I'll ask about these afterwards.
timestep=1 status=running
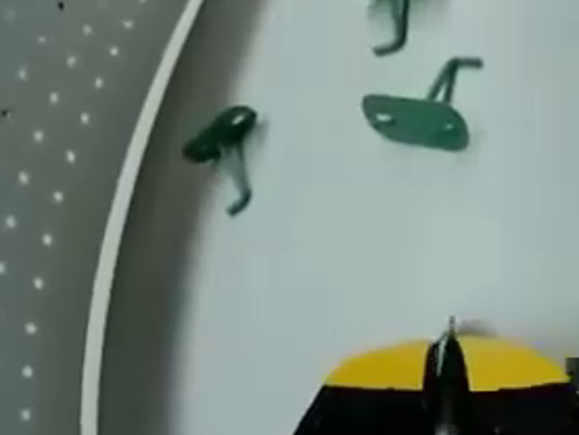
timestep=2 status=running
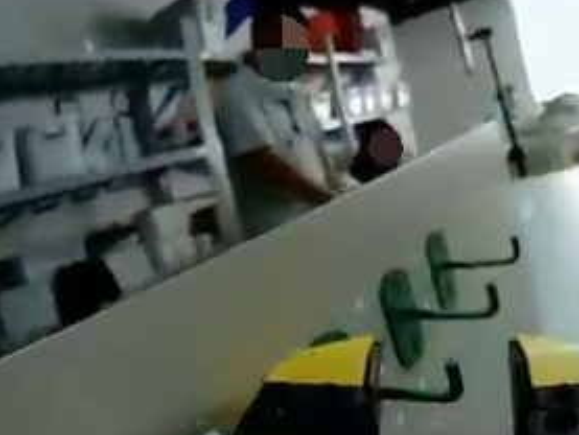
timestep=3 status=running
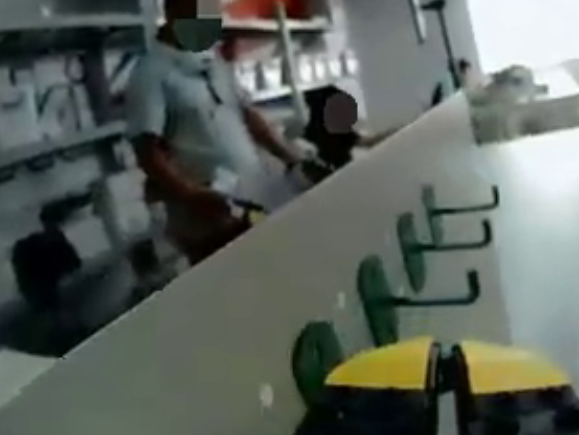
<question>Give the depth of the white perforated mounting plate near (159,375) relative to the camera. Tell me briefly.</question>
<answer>About 8.5 centimetres from the camera.</answer>
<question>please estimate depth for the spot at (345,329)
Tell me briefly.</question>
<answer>It's roughly 15.1 centimetres from the lens.</answer>
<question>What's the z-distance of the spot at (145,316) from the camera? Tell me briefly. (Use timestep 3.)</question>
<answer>Estimated at 8.5 centimetres.</answer>
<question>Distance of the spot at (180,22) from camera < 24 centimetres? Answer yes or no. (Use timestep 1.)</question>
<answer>No</answer>
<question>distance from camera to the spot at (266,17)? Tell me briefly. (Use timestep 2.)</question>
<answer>About 146.9 centimetres.</answer>
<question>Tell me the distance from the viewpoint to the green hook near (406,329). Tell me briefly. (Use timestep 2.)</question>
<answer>Looks like 17.7 centimetres.</answer>
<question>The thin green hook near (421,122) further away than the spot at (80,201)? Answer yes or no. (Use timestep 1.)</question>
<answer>No</answer>
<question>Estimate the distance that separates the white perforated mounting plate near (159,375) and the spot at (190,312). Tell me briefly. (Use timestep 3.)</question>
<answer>approx 1.6 centimetres</answer>
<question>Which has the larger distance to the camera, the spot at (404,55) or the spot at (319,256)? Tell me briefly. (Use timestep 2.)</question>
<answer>The spot at (404,55) is further away.</answer>
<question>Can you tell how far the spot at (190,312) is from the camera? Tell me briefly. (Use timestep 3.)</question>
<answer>Close to 9.5 centimetres.</answer>
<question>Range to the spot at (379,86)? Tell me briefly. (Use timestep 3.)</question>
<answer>About 486.7 centimetres.</answer>
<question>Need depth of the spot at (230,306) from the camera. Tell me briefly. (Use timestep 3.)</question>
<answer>I'd estimate 10.6 centimetres.</answer>
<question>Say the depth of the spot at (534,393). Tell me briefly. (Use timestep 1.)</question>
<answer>Estimated at 7.3 centimetres.</answer>
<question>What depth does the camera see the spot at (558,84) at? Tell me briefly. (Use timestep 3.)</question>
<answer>It's 313.6 centimetres away.</answer>
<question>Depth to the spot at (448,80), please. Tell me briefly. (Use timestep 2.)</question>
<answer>It's roughly 457.5 centimetres from the lens.</answer>
